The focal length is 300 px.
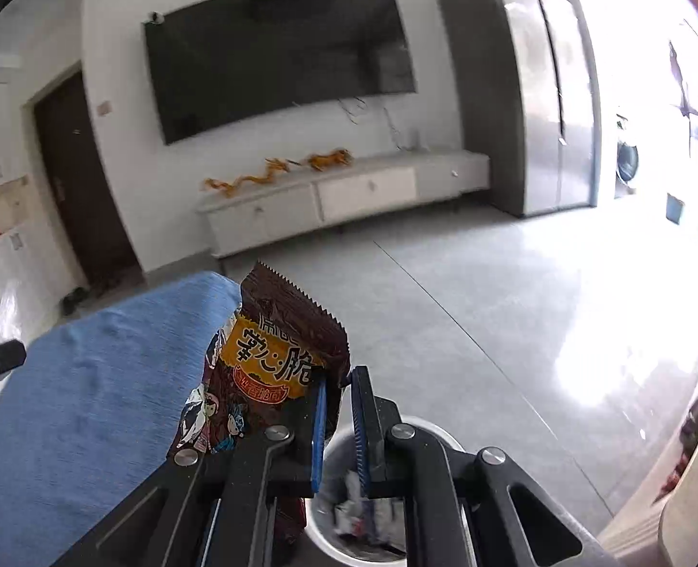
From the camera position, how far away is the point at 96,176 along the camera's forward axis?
5.476 feet

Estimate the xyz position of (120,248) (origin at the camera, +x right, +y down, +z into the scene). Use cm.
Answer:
(-197.4, -33.7, 200.3)

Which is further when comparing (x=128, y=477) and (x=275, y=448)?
(x=128, y=477)

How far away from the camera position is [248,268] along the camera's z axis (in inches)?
61.84

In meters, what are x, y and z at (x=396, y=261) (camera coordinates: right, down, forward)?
(0.230, -0.106, 1.413)

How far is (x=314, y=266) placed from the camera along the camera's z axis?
59.01 inches

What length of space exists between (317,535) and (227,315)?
14.15 inches

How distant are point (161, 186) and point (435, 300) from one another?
5.391 ft

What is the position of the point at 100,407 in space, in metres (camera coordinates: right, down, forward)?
(-0.309, 0.150, 0.246)

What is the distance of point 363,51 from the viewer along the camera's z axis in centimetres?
140.3

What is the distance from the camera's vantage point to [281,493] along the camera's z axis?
0.061 metres

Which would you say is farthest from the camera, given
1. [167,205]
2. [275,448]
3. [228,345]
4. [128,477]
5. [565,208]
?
[565,208]

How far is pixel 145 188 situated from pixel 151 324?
1.546 meters

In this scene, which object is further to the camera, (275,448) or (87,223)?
(87,223)

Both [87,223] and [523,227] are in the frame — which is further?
[87,223]

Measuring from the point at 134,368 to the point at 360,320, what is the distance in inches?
33.03

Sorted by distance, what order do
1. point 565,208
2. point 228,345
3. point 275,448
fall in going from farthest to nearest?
point 565,208 > point 228,345 > point 275,448

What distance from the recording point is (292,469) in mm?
64

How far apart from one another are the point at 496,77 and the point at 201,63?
67.76 inches

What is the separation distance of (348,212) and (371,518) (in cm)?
149.7

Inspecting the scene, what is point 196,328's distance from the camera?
14.25 inches

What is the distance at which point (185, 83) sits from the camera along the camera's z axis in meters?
1.182

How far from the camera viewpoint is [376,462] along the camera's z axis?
0.220 ft
